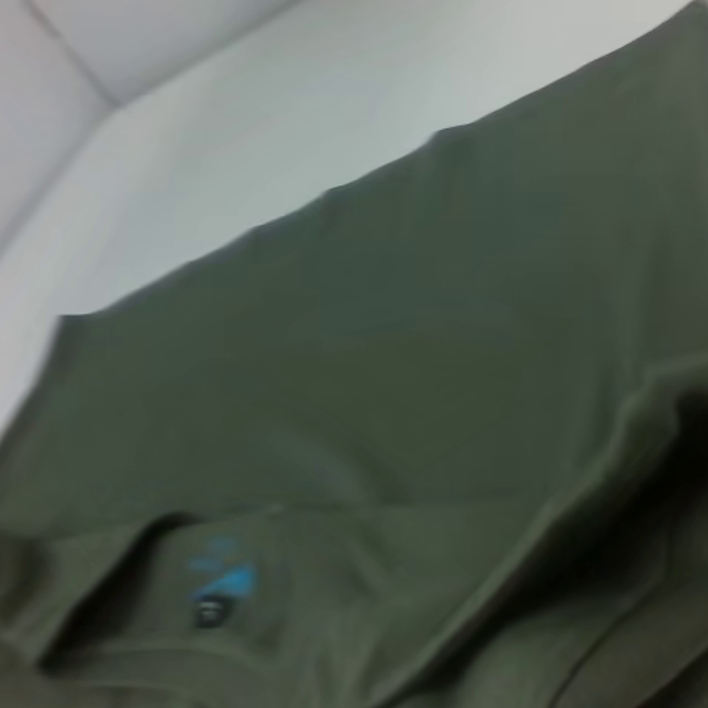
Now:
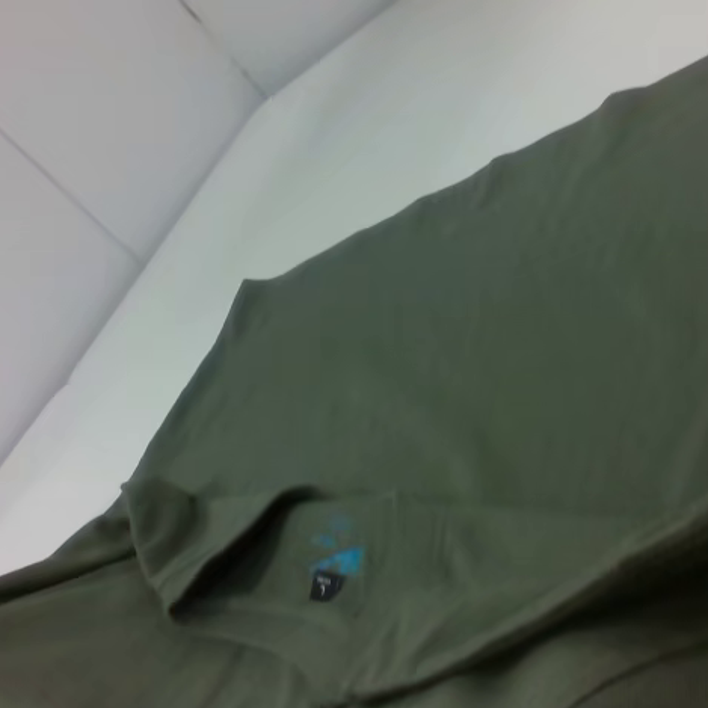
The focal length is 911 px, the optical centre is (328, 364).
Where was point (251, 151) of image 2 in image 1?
[94, 180]
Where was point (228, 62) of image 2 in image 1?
[74, 63]
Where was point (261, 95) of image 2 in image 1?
[114, 104]
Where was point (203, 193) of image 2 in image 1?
[34, 224]
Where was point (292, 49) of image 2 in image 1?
[150, 56]
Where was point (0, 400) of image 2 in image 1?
out of view
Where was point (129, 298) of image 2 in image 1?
out of view
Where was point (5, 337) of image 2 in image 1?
out of view
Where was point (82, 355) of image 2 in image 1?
out of view
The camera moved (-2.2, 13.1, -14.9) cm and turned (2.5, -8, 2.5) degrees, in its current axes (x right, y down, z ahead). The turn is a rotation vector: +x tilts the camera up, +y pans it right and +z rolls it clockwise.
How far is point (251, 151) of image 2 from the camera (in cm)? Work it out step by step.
Same point in image 1: (94, 180)
Lens distortion: small
With the camera's turn undone = (94, 180) rotated by (-2.5, 8, -2.5) degrees = (220, 233)
Parallax in y = 233 - 151 = 82 px
Pixels from centre = 233 - 364 = -131 px
Depth = (focal length * move down - pixels from centre * move ahead) / parallax = (911 * 13.1 - (-131) * (-14.9)) / 82 = (11934.1 - 1951.9) / 82 = 9982.2 / 82 = 121.7 cm
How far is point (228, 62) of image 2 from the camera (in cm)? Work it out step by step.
Same point in image 1: (74, 63)
Lens distortion: small
With the camera's turn undone = (74, 63) rotated by (-2.5, 8, -2.5) degrees = (198, 123)
Parallax in y = 123 - 62 = 61 px
Pixels from centre = 123 - 364 = -241 px
Depth = (focal length * move down - pixels from centre * move ahead) / parallax = (911 * 13.1 - (-241) * (-14.9)) / 61 = (11934.1 - 3590.9) / 61 = 8343.2 / 61 = 136.8 cm
